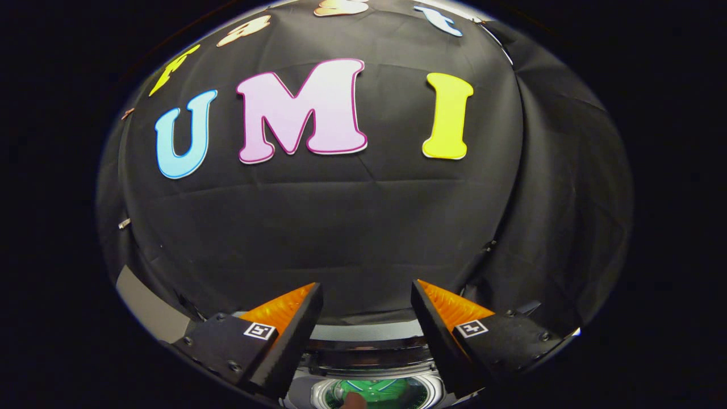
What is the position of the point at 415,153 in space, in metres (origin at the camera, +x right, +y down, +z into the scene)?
(0.126, -0.179, 0.454)

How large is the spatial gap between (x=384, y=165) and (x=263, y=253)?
0.505m

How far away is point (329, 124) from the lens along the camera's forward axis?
15.68 inches

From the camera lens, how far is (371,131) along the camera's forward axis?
41.8 centimetres

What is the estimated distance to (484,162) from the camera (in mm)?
475

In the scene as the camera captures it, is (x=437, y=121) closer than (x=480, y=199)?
Yes

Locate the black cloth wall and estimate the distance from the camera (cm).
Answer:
(352, 227), 54.2 cm

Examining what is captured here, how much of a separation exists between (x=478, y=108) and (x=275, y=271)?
3.010 ft

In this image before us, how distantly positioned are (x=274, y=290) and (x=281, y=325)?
72.7 cm

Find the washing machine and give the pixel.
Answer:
(369, 346)

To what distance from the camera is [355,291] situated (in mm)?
682

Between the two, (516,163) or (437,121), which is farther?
(516,163)

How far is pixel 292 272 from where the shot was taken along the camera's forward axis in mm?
604

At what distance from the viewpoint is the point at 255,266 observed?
574 millimetres

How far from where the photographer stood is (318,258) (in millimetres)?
585

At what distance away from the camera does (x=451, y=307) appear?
3.77 inches

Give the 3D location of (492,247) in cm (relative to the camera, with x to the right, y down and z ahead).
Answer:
(53.4, 17.0, 65.2)

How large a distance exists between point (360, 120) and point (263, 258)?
22.97 inches

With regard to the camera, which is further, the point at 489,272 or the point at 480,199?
the point at 489,272
